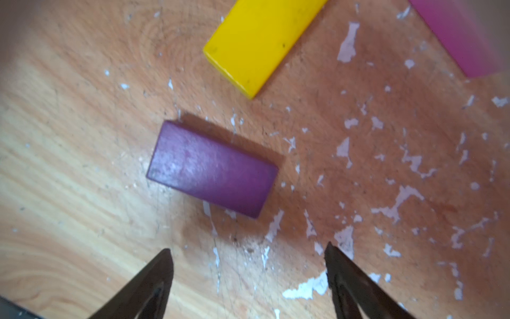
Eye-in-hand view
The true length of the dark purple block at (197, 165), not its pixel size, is 2.3 inches.
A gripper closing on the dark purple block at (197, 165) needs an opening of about 1.1 inches.
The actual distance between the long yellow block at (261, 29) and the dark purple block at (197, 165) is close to 2.6 inches.
